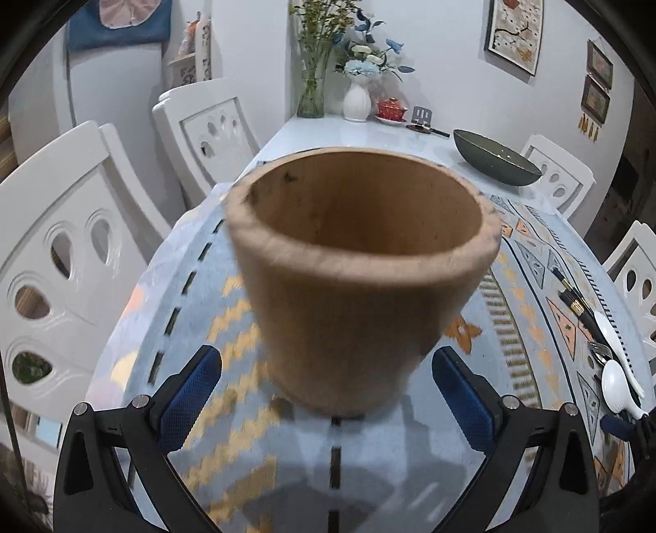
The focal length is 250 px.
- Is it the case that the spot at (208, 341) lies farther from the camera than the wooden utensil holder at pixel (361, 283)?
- yep
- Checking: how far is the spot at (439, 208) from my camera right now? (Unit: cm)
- 9.6 cm, roughly.
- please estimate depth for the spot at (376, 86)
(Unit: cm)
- Somewhere near 72.7 cm.
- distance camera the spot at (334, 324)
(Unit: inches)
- Depth: 2.5 in.
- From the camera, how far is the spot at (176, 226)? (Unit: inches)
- Roughly 10.4 in from the viewpoint.
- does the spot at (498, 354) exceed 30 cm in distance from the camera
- nope
